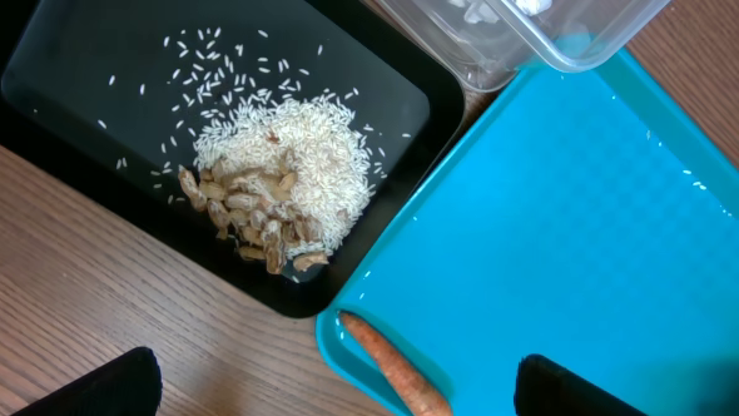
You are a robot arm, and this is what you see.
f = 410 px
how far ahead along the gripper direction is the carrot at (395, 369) Roughly 0.158 metres
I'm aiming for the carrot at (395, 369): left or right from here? Right
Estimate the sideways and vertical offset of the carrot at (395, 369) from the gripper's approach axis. Right 0.042 metres, down 0.159 metres
